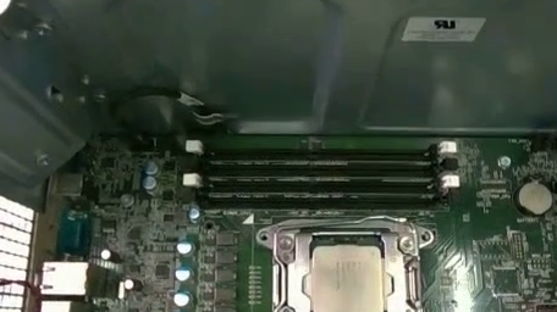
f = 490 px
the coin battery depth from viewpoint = 0.285 m
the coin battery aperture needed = 0.021 m
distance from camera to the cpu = 0.268 m
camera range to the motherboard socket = 0.272 m
